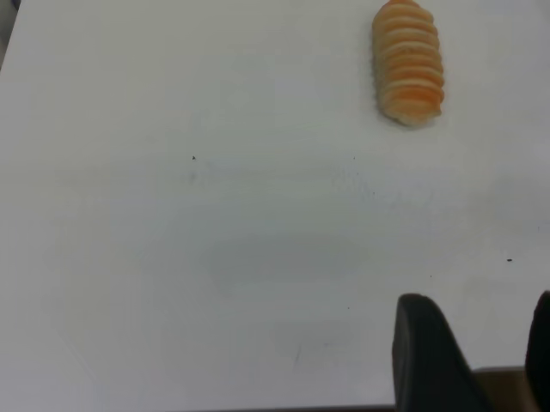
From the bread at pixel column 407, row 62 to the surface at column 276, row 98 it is 0.133 m.
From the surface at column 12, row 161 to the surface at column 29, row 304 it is 0.148 m.
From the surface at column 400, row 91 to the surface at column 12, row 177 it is 0.373 m.
